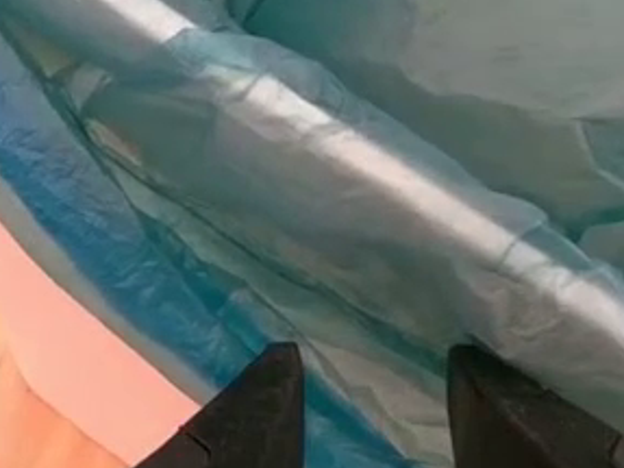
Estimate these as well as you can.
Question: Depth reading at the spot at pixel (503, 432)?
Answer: 3.2 inches.

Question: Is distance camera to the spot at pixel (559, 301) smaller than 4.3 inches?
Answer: Yes.

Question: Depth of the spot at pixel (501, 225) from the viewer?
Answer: The camera is 3.4 inches from the spot at pixel (501, 225).

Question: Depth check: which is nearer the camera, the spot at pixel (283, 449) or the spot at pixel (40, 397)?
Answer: The spot at pixel (283, 449) is in front.

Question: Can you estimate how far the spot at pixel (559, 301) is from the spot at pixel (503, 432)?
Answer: Somewhere around 0.7 inches.

